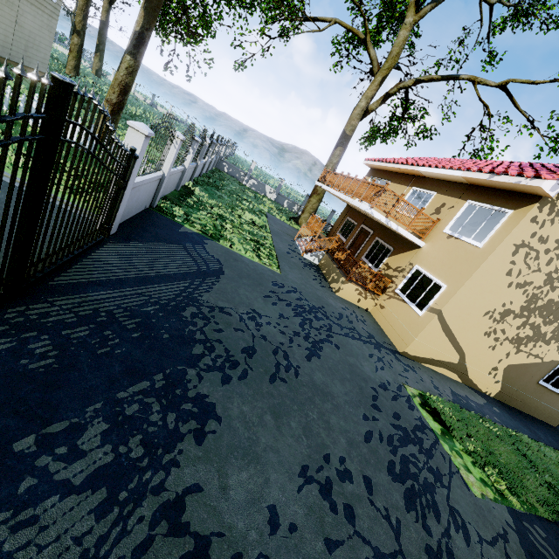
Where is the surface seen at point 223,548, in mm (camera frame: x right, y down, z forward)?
(-555, 2653, 2752)

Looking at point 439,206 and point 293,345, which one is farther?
point 439,206

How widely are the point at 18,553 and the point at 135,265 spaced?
481 centimetres

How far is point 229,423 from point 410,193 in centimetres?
1423

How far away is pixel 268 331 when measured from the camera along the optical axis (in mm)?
6703

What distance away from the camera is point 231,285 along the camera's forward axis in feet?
25.4

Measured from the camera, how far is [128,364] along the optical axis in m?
3.93

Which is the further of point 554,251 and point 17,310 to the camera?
point 554,251

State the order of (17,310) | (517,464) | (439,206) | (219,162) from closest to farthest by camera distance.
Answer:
(17,310) < (517,464) < (439,206) < (219,162)

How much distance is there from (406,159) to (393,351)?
12.9 m

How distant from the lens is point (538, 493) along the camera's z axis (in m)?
6.79

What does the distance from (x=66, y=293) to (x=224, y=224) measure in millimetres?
8345

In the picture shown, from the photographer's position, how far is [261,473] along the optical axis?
3611 mm

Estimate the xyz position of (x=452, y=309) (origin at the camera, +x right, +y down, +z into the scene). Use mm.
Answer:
(5974, 1044, 9680)

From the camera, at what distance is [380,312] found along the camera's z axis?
12359 mm

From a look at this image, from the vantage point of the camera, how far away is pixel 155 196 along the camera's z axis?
9.38m

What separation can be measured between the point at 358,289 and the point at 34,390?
1130 cm

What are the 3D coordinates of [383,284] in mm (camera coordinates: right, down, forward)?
(4655, 216, 12570)

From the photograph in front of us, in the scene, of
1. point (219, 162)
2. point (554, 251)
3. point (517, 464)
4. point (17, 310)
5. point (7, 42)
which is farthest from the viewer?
point (219, 162)

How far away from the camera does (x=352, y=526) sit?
144 inches

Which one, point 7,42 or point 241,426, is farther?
point 7,42

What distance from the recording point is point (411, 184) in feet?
47.5

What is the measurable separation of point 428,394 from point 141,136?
10.2 metres
